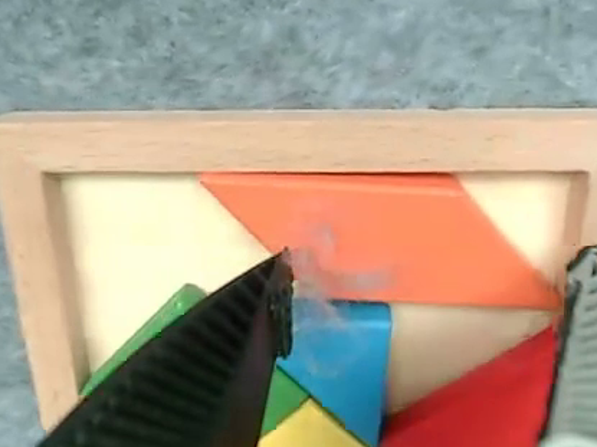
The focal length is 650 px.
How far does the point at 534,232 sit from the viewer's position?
0.422ft

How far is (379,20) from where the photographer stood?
0.116 metres

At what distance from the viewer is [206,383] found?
3.81 inches

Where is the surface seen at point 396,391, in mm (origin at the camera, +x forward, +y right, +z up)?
(148, 22, -38)

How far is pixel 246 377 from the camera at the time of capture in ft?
0.343

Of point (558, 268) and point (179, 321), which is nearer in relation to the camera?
point (179, 321)

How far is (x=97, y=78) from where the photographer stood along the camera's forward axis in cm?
12.3

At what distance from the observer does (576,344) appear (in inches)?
3.67

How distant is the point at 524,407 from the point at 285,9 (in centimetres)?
9.2

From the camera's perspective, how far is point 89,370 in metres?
0.146

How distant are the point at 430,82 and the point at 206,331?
0.199 ft

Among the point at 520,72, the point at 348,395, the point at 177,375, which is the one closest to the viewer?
the point at 177,375

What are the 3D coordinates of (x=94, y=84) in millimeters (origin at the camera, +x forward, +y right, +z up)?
(124, -39, 27)

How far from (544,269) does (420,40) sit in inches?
2.09

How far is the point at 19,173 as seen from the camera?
12.4 centimetres

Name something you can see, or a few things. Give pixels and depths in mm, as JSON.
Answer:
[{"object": "orange parallelogram", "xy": [380, 233], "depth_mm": 125}, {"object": "red triangle", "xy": [482, 437], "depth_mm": 140}, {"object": "square wooden tray", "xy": [315, 141], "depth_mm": 118}]

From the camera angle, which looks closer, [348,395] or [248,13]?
[248,13]
